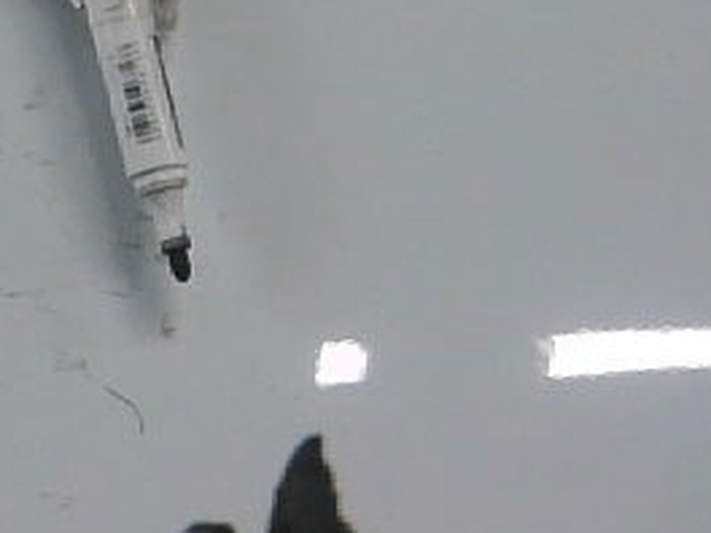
(1) Quick one: depth of the marker at (117, 12) in cm? Return JSON.
Solution: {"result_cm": 31.0}
(2) What's the depth to the surface at (257, 74) in cm? Return JSON.
Solution: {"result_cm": 33.7}
(3) What's the distance to the surface at (74, 246) from the camera position in cm? Return JSON.
Solution: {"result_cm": 32.6}
(4) What's the distance to the surface at (685, 133) from the camera position in cm? Return JSON.
Solution: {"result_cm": 34.3}
(5) Is the separation between the surface at (591, 114) and the camera under 10 centimetres? Return JSON.
Solution: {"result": false}
(6) Give me the depth of the surface at (114, 246). (Unit: cm) Return JSON.
Solution: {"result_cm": 32.6}
(7) Looking at this photo, what's the depth of the surface at (434, 181) in cm? Return JSON.
Solution: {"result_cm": 33.6}
(8) Depth of the surface at (478, 348) from the viewer in cm? Return JSON.
Solution: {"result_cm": 32.9}
